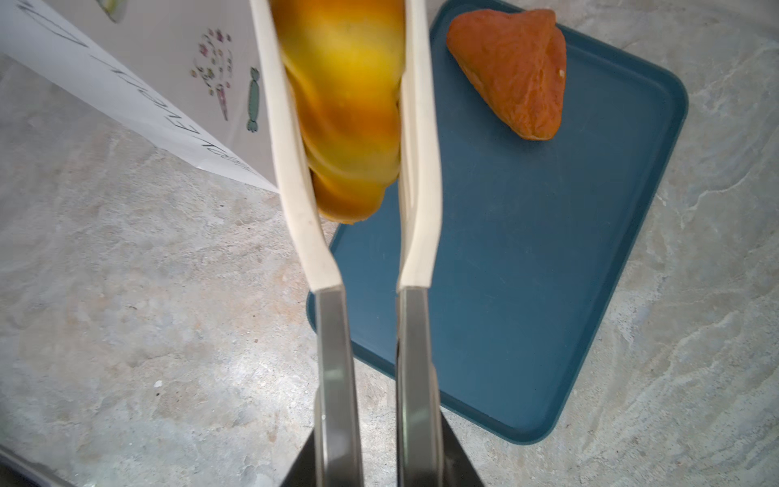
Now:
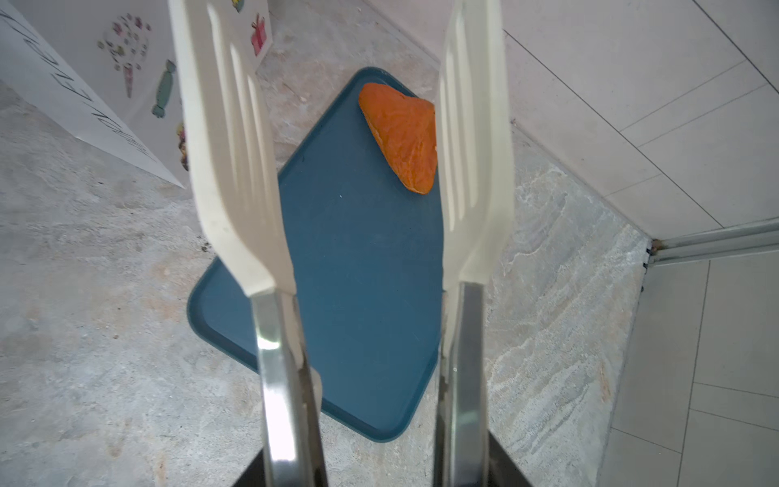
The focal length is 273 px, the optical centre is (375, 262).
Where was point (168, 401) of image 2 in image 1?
[305, 396]
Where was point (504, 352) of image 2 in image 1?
[690, 333]
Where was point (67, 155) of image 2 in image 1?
[194, 186]
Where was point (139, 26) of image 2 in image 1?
[221, 39]
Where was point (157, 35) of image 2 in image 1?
[237, 43]
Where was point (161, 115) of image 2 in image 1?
[254, 128]
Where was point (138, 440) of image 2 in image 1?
[287, 429]
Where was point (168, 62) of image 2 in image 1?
[252, 70]
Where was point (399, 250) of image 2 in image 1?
[518, 218]
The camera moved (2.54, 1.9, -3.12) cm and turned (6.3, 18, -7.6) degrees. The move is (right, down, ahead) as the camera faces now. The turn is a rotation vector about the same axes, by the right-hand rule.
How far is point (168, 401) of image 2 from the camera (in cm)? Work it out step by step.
Match in image 1: (305, 396)
Lens distortion: small, but non-square pixels can throw off triangulation
Depth ≈ 26.6 cm
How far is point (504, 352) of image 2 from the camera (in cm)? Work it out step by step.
Match in image 1: (690, 333)
Lens distortion: small
Without the rotation = (690, 333) rotated by (-6.3, -18, 7.6) degrees = (536, 373)
Shift in x = 536 - 504 = 32 px
Pixels from centre = 536 - 375 = 161 px
Depth = (focal length × move right - pixels from centre × move ahead) / shift = (273 × 2.54 - 161 × (-3.12)) / 32 = (693.42 - (-502.32)) / 32 = 1195.74 / 32 = 37.4 cm
